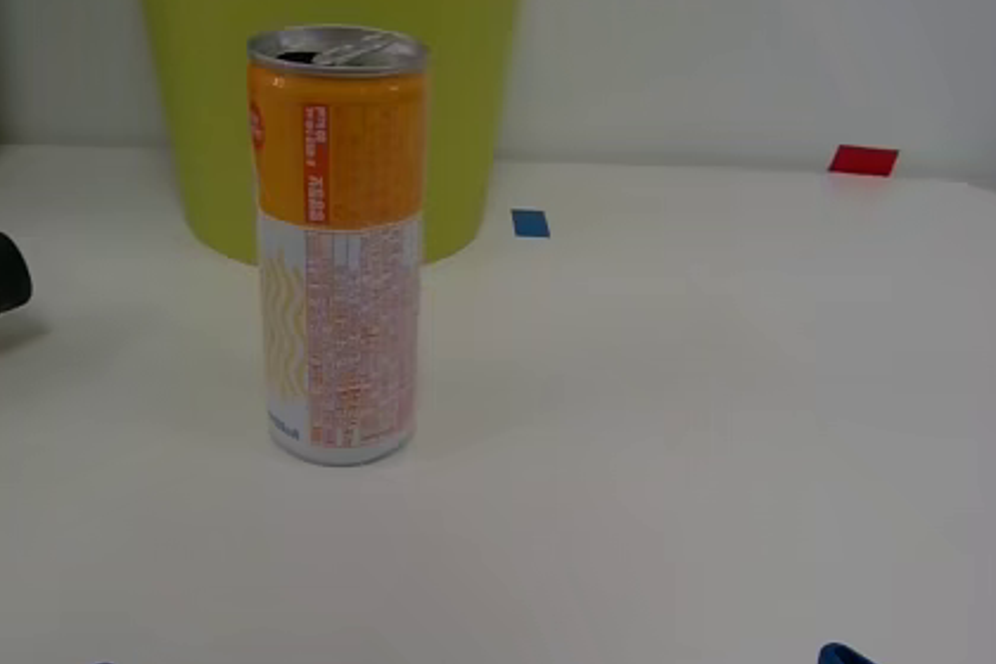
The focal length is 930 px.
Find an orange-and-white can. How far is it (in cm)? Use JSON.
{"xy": [337, 138], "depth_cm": 25.3}
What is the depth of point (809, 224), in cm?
54.0
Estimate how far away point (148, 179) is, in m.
0.530
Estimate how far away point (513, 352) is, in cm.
39.3
